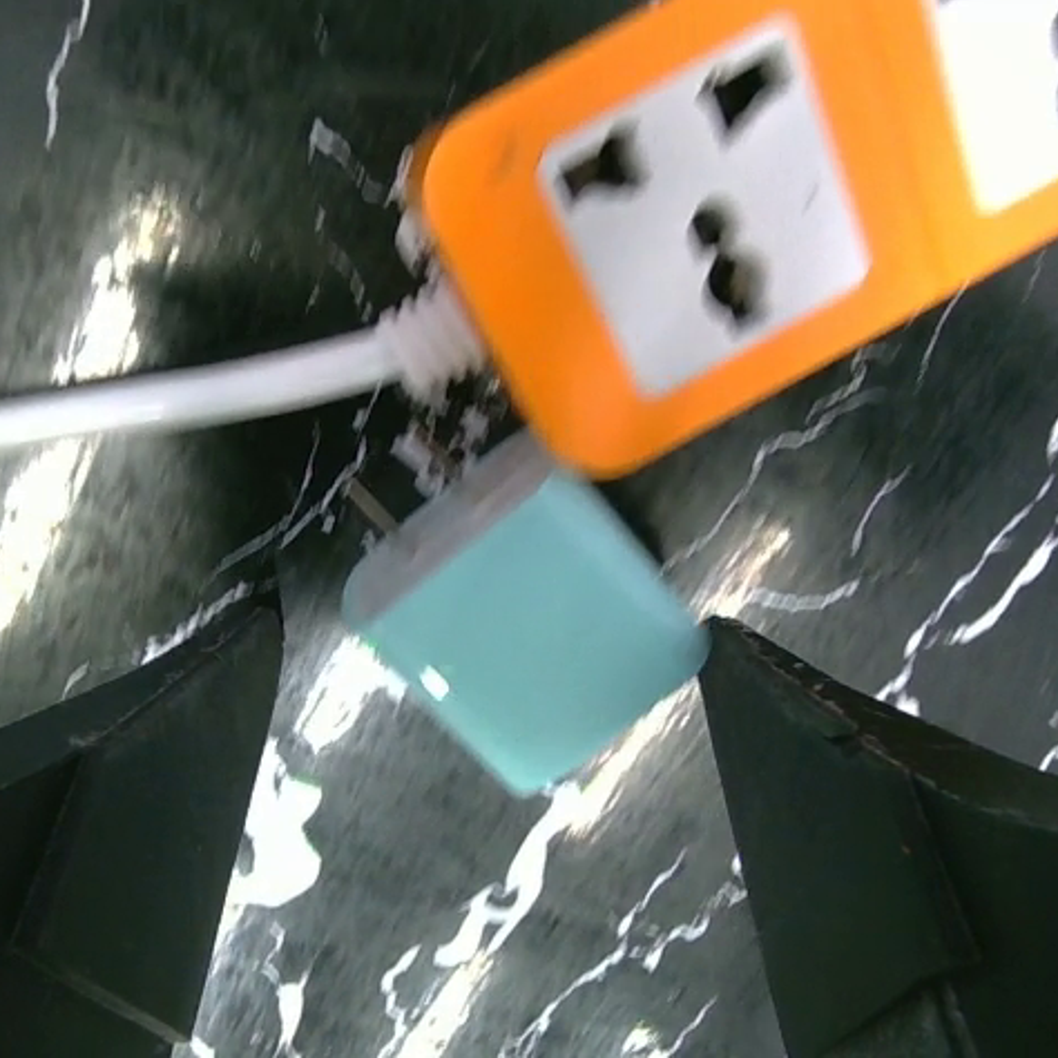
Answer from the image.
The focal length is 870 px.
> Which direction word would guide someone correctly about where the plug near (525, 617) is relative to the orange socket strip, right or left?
left
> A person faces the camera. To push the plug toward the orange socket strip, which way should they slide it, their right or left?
left
